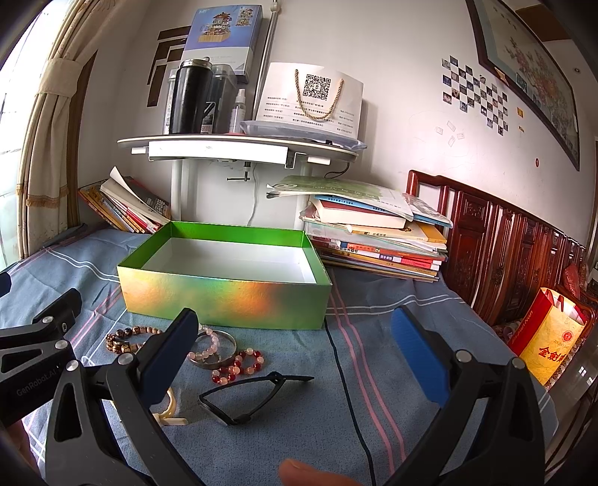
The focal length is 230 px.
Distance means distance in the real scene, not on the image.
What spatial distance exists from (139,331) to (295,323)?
0.202 m

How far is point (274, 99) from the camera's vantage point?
449 mm

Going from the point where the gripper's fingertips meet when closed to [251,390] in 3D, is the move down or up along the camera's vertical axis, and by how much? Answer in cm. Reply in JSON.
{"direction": "down", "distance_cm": 10.8}

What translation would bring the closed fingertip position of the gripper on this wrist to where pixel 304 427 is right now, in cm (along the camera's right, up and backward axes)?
(0.7, -12.7, -2.6)

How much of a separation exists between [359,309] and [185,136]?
398mm

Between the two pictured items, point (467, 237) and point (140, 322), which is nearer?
point (140, 322)

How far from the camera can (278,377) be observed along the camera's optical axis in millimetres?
193

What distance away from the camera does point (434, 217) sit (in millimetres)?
395

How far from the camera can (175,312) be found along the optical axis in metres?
0.255

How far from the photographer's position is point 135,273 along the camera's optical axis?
0.749ft

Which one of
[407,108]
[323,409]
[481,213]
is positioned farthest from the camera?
[481,213]

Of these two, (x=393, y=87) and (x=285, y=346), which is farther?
(x=393, y=87)

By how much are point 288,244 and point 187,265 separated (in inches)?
7.98

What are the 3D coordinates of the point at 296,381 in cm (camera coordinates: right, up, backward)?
(0.1, -14.4, -20.9)

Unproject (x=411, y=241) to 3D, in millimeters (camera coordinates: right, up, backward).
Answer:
(230, 3, -417)

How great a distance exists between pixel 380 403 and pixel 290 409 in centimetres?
9.2

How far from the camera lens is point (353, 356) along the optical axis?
0.246 m

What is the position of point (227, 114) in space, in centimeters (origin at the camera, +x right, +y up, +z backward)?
(-15.3, 29.1, -44.5)

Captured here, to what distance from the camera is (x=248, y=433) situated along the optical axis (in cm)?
14.2

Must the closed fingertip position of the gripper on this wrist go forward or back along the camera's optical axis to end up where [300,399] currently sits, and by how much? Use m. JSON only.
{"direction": "forward", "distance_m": 0.058}

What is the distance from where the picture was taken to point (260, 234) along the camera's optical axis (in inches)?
17.33

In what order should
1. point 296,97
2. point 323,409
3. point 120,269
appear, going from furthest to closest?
1. point 296,97
2. point 120,269
3. point 323,409

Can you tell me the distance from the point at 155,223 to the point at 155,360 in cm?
54.0

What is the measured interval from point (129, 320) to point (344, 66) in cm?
77.7

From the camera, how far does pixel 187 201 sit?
63.3 cm

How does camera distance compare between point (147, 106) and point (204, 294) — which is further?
point (147, 106)

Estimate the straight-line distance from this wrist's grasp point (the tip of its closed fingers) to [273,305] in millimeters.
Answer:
145
